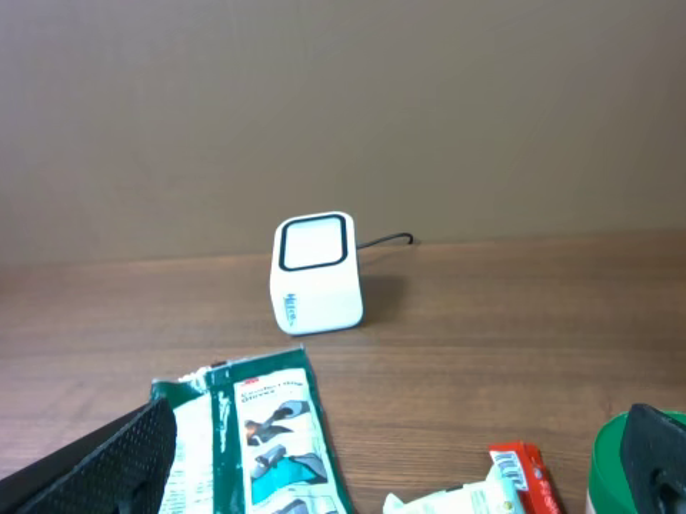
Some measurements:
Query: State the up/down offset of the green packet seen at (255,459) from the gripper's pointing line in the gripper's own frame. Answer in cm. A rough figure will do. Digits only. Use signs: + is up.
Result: -19
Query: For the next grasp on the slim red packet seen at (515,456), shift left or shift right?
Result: right
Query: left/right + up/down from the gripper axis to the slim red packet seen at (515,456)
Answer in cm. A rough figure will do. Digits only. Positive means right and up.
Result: (7, -17)
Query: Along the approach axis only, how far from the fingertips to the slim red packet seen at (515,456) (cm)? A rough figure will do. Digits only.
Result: 14
